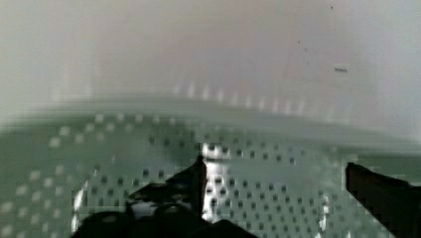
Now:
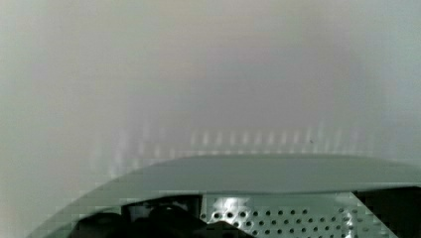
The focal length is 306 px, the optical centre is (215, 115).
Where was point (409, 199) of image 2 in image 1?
on the gripper
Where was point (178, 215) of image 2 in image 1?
on the gripper
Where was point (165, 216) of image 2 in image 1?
on the gripper
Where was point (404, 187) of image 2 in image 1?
on the gripper
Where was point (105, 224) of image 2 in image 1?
on the gripper
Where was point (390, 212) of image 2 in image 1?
on the gripper
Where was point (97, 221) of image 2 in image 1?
on the gripper
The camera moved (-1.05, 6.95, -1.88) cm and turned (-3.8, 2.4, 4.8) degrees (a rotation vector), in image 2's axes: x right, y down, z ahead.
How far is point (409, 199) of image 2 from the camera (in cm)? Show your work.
Match in image 1: it moves with the camera, so can't triangulate
Depth ≈ 12.0 cm
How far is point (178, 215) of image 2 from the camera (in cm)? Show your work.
Match in image 1: it moves with the camera, so can't triangulate
Depth ≈ 10.0 cm
